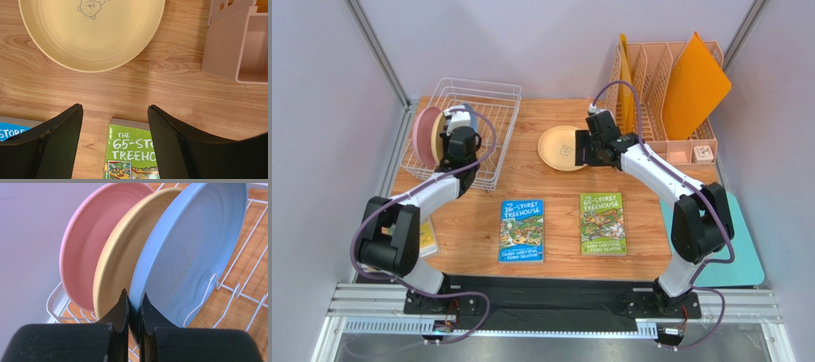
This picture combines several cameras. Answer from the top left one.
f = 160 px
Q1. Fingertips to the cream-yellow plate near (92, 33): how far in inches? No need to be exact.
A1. Around 6 inches to the cream-yellow plate near (92, 33).

